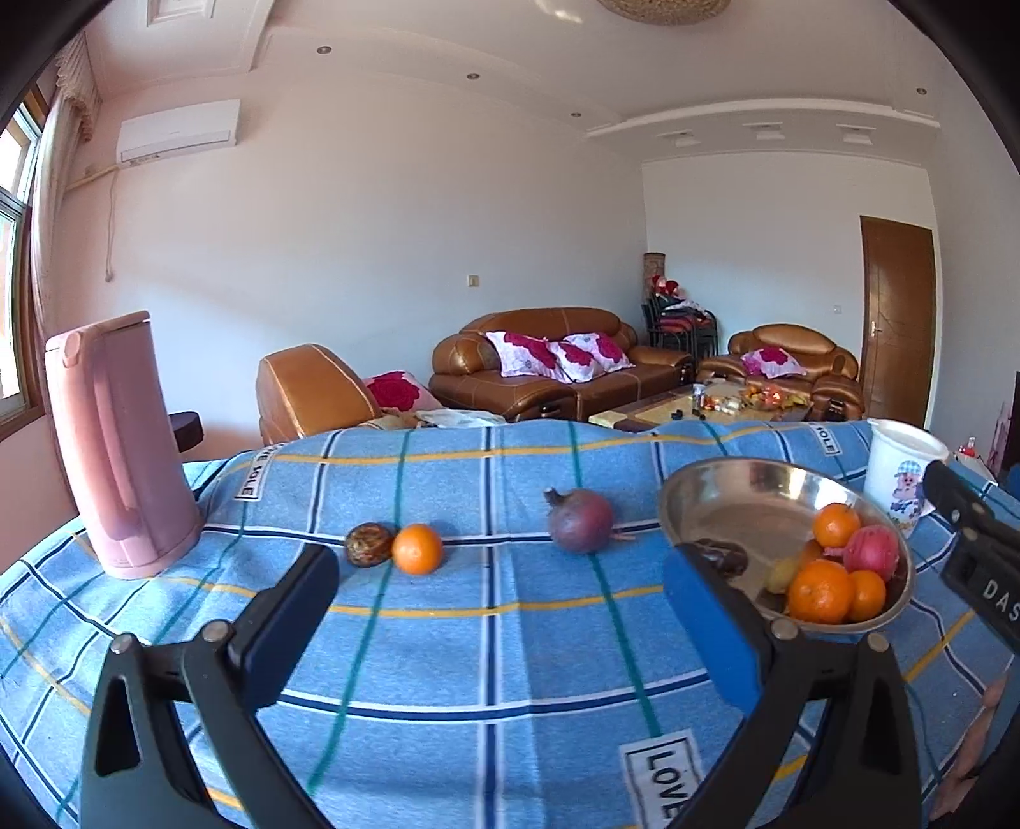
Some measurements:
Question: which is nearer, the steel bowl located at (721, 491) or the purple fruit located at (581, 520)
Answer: purple fruit

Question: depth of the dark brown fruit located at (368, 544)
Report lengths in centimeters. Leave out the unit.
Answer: 27.7

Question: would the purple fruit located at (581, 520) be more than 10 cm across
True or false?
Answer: false

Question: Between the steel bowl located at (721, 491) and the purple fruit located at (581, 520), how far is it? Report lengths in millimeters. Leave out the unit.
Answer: 151

